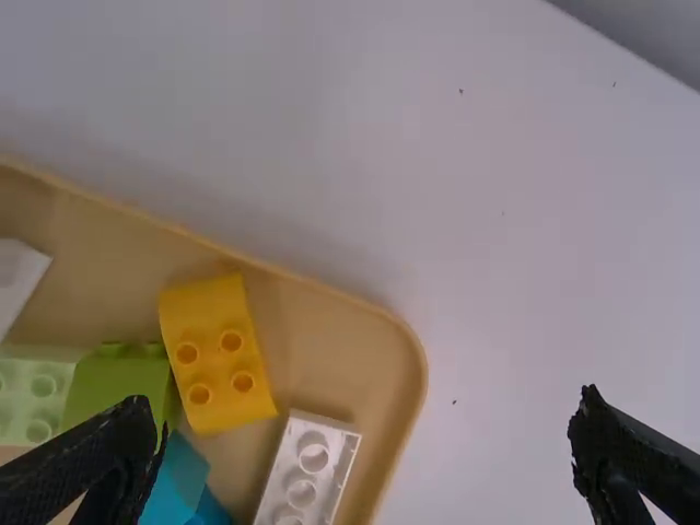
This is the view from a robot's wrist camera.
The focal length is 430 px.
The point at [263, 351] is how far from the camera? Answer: 18.2 centimetres.
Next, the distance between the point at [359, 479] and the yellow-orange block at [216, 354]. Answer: 9.0 centimetres.
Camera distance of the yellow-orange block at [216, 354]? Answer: 16.0 centimetres.
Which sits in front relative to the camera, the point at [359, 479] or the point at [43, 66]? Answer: The point at [43, 66].
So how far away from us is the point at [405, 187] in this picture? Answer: 18.8 centimetres.
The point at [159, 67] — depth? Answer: 16.8 centimetres.
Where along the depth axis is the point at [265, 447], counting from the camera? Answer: 18.6 centimetres.
